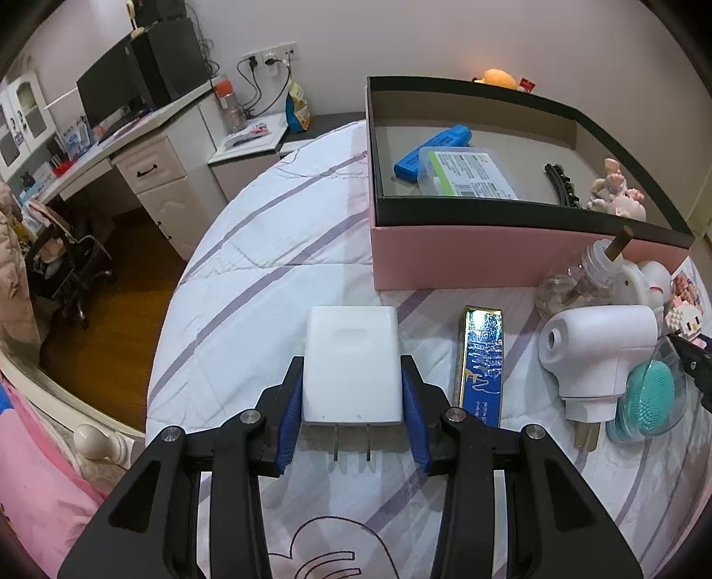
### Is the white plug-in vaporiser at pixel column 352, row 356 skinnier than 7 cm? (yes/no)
Yes

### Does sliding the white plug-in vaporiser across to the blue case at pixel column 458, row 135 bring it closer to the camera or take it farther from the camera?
Farther

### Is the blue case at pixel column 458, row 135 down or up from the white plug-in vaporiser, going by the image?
Up

